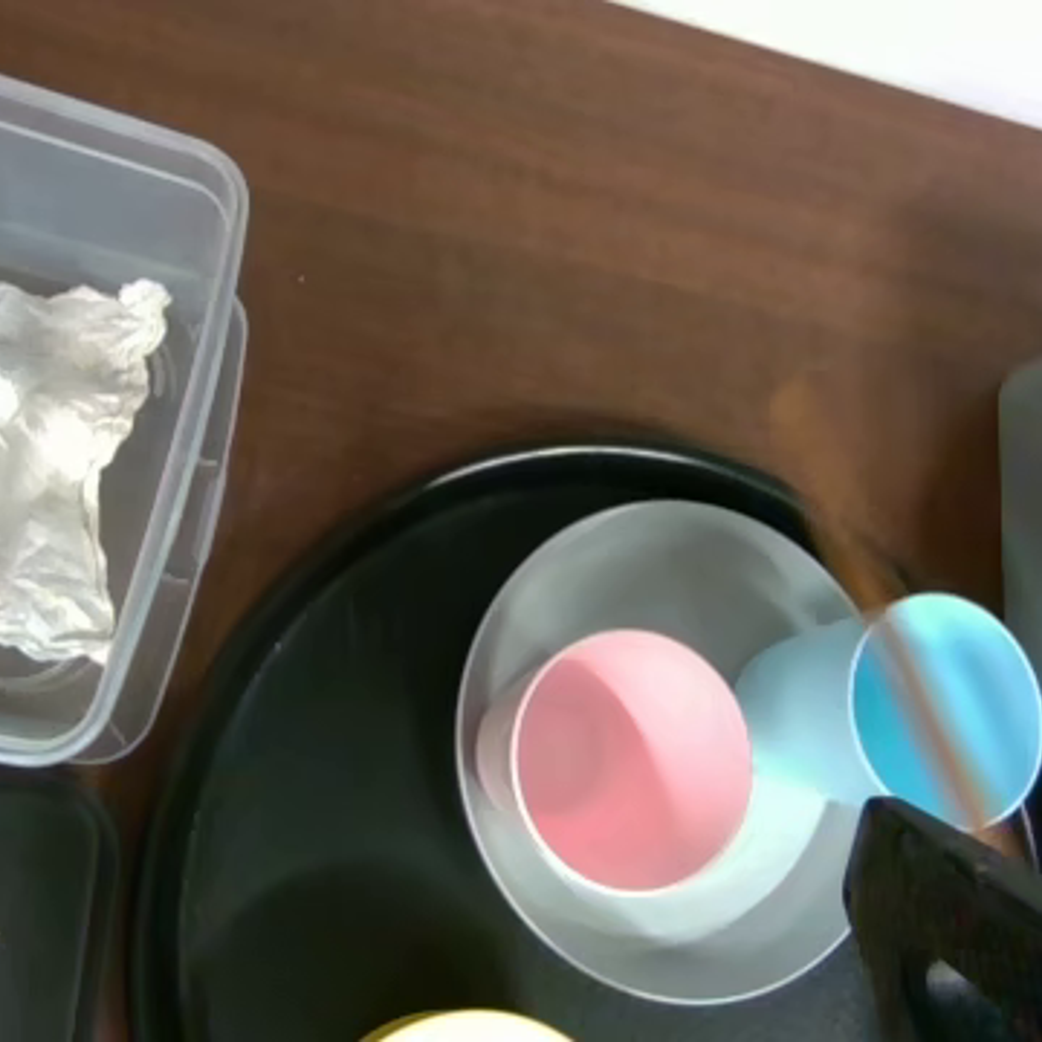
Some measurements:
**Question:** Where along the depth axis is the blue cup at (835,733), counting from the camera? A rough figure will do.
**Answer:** I'd say 31 cm.

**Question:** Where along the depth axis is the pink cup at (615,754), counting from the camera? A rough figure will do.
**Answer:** I'd say 29 cm.

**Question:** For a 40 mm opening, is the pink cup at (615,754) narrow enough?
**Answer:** no

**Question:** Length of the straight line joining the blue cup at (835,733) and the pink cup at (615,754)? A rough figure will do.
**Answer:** 8 cm

